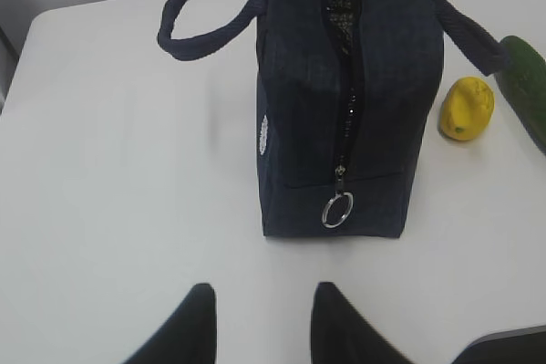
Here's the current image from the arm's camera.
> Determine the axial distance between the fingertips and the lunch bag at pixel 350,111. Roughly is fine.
18 cm
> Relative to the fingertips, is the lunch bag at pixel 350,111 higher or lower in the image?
Higher
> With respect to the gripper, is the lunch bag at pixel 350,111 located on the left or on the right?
Right
